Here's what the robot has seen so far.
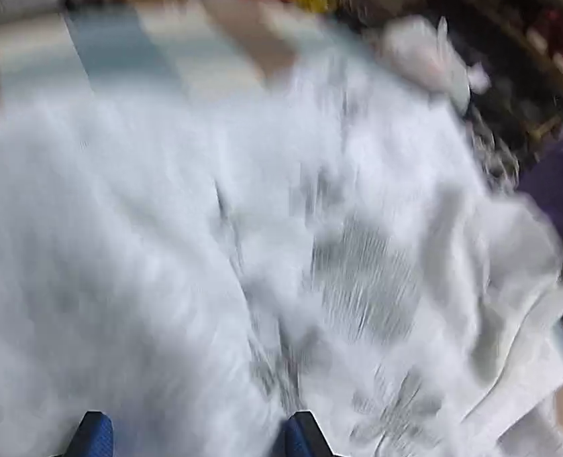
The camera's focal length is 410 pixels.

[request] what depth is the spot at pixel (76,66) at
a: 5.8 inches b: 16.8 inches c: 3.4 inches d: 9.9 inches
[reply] d: 9.9 inches
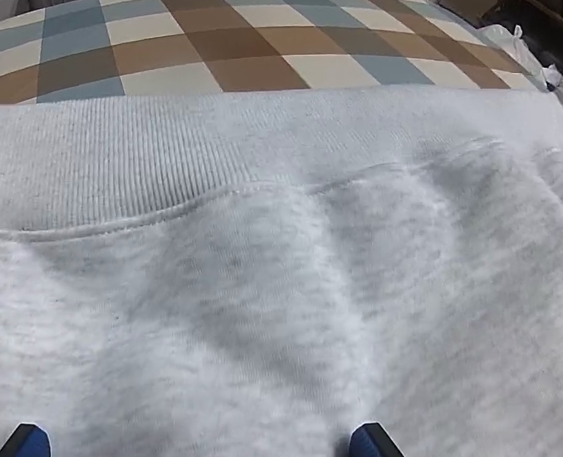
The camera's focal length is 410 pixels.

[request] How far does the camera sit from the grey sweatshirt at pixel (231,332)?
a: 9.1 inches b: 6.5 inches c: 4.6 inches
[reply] c: 4.6 inches
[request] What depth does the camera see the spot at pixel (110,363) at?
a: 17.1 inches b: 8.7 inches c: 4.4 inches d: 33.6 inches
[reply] c: 4.4 inches
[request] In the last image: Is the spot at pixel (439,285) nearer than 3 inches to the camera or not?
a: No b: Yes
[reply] a: No
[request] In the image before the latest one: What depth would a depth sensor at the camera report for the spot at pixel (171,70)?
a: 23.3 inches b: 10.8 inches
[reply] b: 10.8 inches
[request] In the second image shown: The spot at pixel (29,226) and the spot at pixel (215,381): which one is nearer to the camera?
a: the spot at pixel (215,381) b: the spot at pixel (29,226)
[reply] a: the spot at pixel (215,381)
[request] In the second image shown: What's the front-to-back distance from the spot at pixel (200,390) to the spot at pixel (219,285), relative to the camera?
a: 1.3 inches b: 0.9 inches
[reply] b: 0.9 inches
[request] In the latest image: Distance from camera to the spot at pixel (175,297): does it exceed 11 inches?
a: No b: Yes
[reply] a: No
